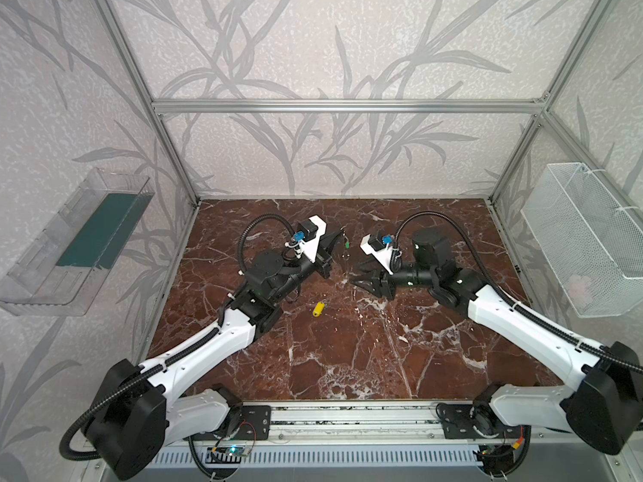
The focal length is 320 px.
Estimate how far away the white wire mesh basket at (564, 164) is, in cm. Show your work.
Opposite edges: (546, 164), (583, 163)
Physical size: about 9.7 cm
Apparent size = sqrt((583 - 546)^2 + (164 - 163)^2) = 37 px
Distance = focal length * physical size / apparent size = 320 * 9.7 / 37 = 83.9 cm
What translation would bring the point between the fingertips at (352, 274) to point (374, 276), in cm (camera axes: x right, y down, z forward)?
4.1, -0.7, -7.6
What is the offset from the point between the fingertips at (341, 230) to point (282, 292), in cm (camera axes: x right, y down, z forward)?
-11.9, 12.0, -7.9
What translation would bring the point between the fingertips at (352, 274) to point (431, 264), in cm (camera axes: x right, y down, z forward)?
14.5, -3.8, -12.2
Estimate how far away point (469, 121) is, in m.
1.042
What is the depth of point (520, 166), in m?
1.122
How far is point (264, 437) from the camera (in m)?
0.731
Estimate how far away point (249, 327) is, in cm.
55.3
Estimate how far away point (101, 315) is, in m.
0.784
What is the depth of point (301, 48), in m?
0.859
